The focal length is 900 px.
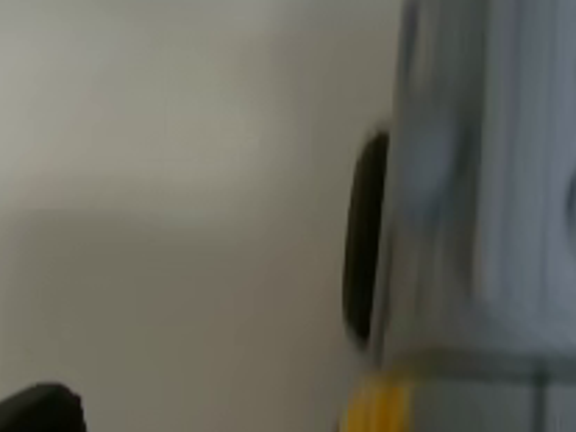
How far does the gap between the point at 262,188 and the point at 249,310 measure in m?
0.02

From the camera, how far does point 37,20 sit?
166 millimetres

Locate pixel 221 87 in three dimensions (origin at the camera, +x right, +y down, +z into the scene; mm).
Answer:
(-11, -22, 158)

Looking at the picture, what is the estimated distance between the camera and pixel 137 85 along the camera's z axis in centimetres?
16.0

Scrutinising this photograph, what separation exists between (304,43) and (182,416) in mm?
65

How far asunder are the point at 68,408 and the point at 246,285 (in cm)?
4.6

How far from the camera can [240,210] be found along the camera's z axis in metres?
0.15

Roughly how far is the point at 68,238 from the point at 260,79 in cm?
4.0

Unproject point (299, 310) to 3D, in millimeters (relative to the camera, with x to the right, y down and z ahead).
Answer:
(2, 15, 146)

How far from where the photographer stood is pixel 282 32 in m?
0.16

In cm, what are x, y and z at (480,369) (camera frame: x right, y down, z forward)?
(1.7, 1.4, 7.9)

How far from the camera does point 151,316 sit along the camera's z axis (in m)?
0.15

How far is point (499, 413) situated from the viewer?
3.01 inches

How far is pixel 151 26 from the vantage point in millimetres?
163

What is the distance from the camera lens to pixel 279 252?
5.86 inches

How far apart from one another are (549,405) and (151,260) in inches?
3.47

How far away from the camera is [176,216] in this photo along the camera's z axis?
153 mm
